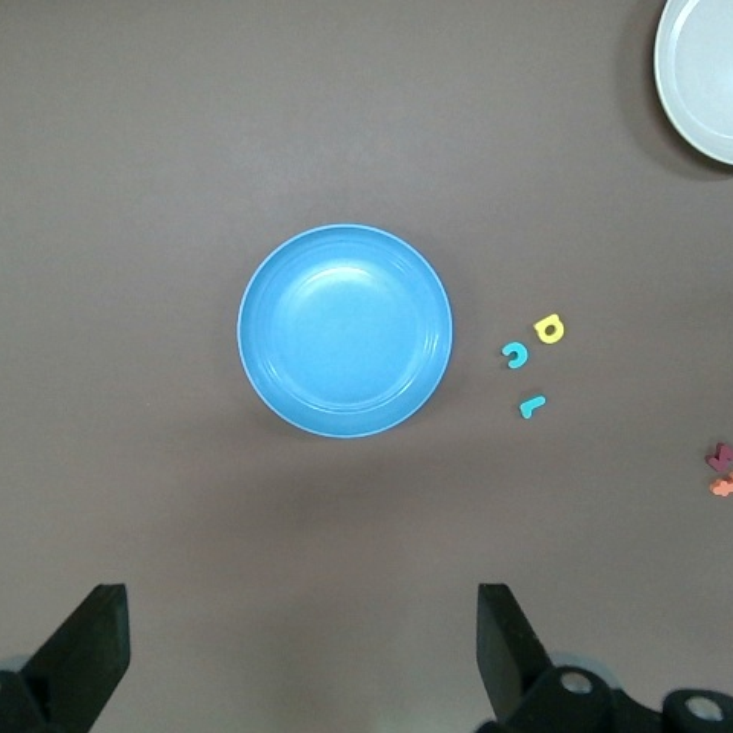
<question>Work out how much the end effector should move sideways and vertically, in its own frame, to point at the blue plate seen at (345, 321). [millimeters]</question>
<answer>right by 13 mm / up by 76 mm</answer>
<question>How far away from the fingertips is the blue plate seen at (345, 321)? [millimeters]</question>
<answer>414 mm</answer>
